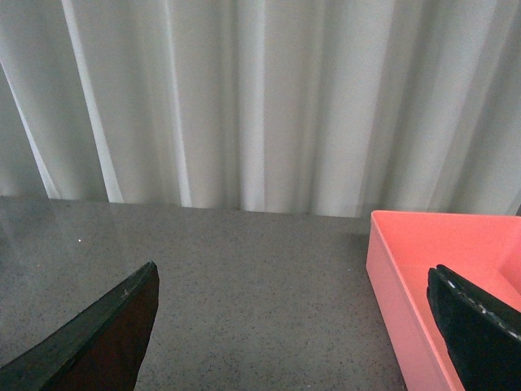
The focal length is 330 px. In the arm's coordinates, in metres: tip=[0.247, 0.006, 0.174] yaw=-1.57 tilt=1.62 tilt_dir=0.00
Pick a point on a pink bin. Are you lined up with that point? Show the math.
Pink bin: at (391, 278)
Where the gripper would land if it went straight down: below the picture
Error right in the picture ≈ 0.153 m
Error up in the picture ≈ 0.235 m
Picture right, in the arm's axes = (cos(yaw), sin(yaw)) = (cos(-1.57), sin(-1.57)) = (0.001, -1.000)
Picture up, in the arm's axes = (-sin(yaw), cos(yaw)) = (1.000, 0.001)
Move = error right × picture right + error up × picture up = 0.153 × (0.001, -1.000) + 0.235 × (1.000, 0.001) = (0.235, -0.153) m
Target = tip + move = (0.247, 0.006) + (0.235, -0.153) = (0.482, -0.147) m
Length of the move = √(0.235² + (-0.153)²) = 0.280 m
Lined up (within 0.02 m)? 0.280 ≥ 0.02, so no
